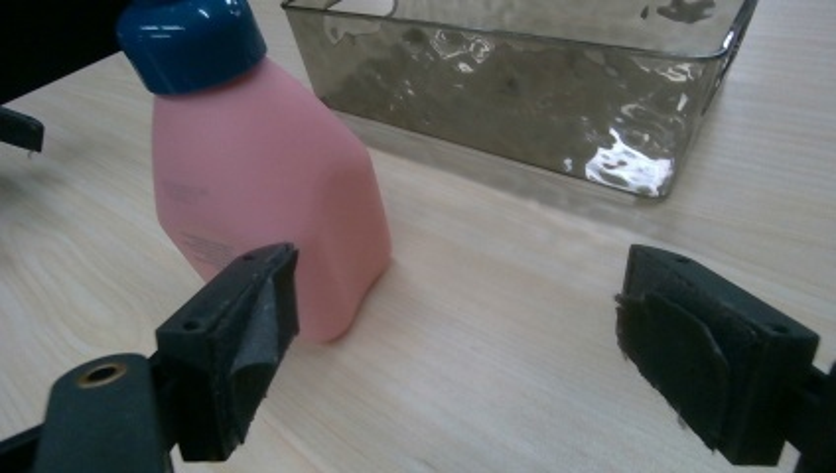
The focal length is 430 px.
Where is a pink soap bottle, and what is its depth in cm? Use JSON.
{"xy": [265, 182], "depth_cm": 13.4}
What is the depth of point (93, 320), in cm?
22.0
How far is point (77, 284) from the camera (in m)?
0.240
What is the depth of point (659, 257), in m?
0.085
